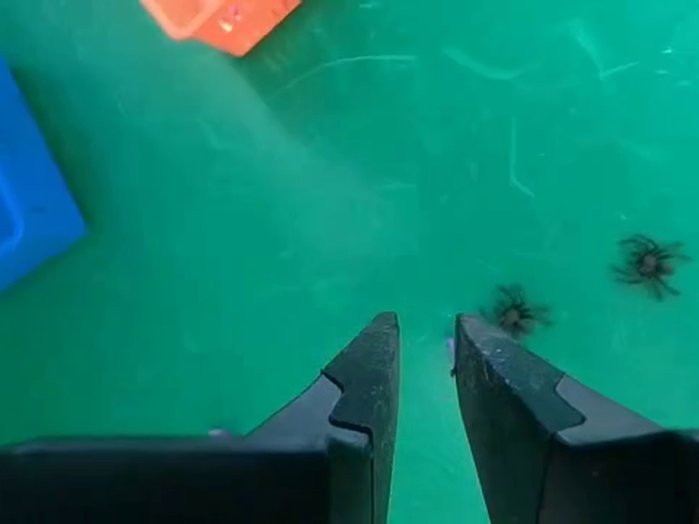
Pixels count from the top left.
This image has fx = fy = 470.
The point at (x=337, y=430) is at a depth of 5.9 cm.
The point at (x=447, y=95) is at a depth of 23.7 cm.
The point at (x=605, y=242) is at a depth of 21.5 cm.
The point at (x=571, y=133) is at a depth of 22.1 cm.
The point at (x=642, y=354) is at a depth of 21.0 cm.
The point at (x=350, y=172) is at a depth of 25.0 cm.
